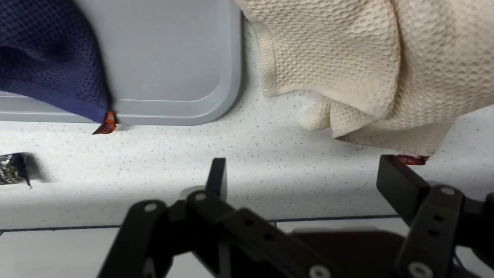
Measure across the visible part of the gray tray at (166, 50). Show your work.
True size ≈ 13.1 cm
Opposite edges: (104, 62), (241, 62)
Apparent size = 241 - 104 = 137 px
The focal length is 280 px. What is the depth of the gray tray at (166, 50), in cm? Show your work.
Depth = focal length · true size / apparent size = 280 · 13.1 / 137 = 26.8 cm
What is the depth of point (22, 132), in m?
0.319
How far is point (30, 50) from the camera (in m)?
0.223
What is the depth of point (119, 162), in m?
0.339
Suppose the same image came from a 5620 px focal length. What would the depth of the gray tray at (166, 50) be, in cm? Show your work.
Depth = focal length · true size / apparent size = 5620 · 13.1 / 137 = 537.4 cm
